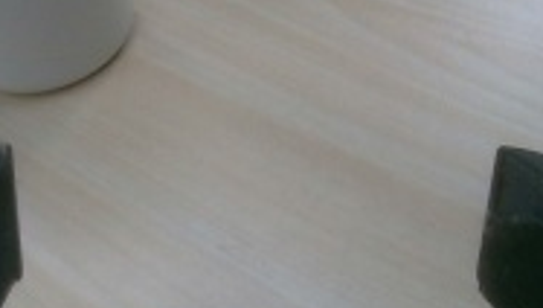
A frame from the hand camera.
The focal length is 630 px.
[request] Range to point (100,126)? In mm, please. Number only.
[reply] 211
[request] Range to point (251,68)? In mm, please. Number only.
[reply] 226
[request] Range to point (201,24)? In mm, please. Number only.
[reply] 242
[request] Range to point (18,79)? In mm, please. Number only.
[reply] 212
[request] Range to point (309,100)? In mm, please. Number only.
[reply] 215
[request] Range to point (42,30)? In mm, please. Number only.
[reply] 199
